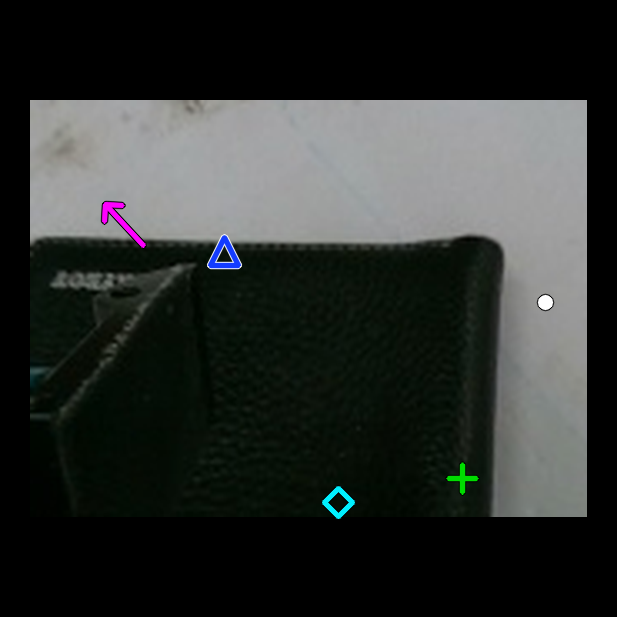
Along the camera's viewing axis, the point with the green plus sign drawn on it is 12.8 centimetres out.
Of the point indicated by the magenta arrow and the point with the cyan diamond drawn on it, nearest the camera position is the point with the cyan diamond drawn on it.
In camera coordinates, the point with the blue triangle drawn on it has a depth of 16.9 centimetres.
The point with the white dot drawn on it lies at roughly 16.1 centimetres from the camera.
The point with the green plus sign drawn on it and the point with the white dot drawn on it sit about 5.3 centimetres from each other.
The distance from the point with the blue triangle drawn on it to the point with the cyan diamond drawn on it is 6.6 centimetres.
